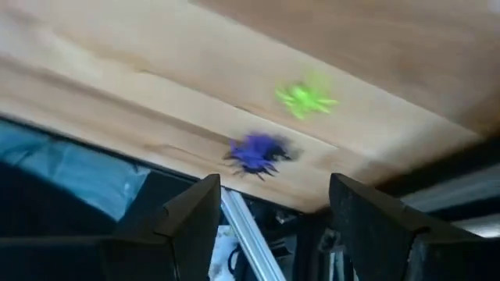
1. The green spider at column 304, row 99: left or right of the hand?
right
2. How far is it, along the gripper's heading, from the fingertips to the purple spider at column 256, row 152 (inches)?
roughly 2.7 inches
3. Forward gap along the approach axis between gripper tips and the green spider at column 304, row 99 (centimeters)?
roughly 3.3 centimeters
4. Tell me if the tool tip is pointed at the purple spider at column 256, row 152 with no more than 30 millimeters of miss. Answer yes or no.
yes
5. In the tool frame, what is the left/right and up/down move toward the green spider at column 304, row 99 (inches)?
0.6 inches to the right / 1.2 inches up
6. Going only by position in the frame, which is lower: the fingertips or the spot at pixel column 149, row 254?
the spot at pixel column 149, row 254
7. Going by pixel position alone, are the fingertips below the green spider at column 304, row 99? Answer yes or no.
yes
